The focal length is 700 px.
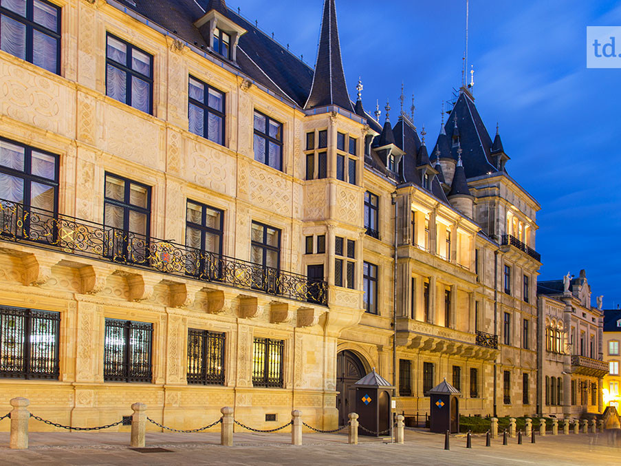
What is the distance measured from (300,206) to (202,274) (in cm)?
577

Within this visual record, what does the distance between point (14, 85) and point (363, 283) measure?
17.0 meters

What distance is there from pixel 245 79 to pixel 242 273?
20.3 ft

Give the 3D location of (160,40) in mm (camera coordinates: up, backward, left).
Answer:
(5407, -19899, 4223)

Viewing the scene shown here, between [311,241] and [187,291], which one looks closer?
[187,291]

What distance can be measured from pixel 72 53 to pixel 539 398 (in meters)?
41.5

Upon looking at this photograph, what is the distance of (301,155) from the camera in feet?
81.9

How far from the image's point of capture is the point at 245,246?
22224 mm

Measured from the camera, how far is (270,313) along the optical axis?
22.9 meters

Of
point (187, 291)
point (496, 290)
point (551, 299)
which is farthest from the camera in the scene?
point (551, 299)

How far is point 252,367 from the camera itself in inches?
869

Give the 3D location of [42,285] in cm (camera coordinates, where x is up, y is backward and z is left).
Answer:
(-119, -1618, 613)

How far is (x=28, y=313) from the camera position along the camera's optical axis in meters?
16.1

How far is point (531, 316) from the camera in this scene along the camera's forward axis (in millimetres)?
49473

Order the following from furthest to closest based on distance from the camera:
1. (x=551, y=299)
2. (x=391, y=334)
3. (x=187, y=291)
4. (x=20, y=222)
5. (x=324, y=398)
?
(x=551, y=299) → (x=391, y=334) → (x=324, y=398) → (x=187, y=291) → (x=20, y=222)

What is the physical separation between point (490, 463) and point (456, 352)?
1778 cm

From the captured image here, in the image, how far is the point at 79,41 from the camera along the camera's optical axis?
17.6 meters

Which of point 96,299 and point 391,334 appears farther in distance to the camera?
point 391,334

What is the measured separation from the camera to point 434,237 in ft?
111

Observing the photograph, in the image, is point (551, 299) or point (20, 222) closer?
point (20, 222)

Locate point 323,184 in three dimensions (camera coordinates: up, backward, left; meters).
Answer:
(1.70, -24.53, -0.46)

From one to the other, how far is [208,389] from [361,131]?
11048 millimetres

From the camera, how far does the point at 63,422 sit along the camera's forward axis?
1638 centimetres
